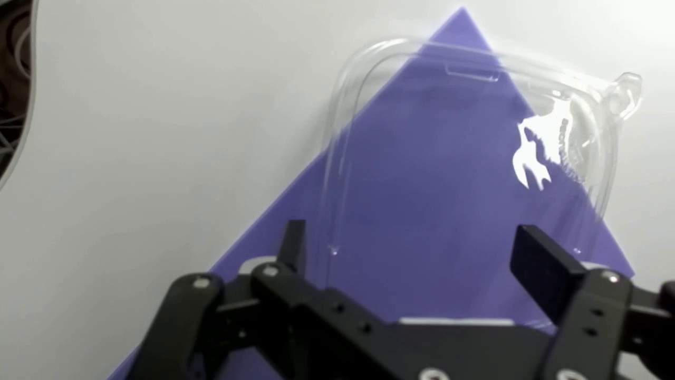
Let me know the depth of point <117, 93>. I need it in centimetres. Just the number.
14.1
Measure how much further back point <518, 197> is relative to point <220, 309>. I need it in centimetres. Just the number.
12.0
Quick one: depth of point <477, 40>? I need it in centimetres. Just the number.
17.4
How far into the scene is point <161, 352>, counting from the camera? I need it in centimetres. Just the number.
8.3
